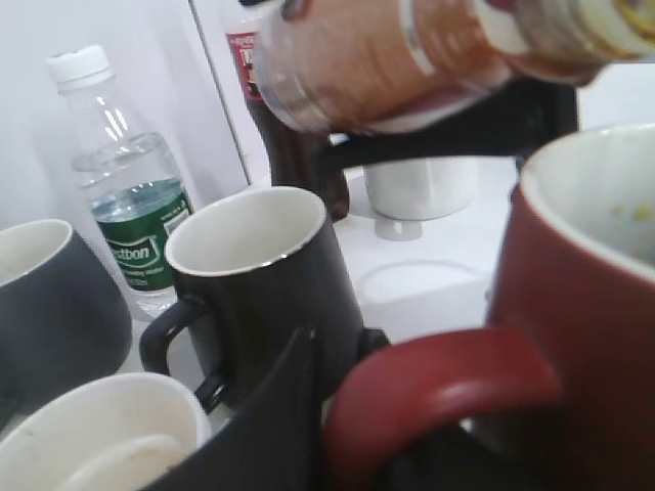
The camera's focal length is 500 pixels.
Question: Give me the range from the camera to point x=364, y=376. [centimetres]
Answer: About 7.5 centimetres

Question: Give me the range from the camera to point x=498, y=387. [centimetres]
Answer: About 6.9 centimetres

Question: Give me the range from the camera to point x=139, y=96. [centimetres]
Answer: About 38.1 centimetres

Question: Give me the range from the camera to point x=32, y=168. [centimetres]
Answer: About 33.2 centimetres

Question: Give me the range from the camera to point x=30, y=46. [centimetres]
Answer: About 32.2 centimetres

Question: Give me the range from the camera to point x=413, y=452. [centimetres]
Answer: About 6.9 centimetres

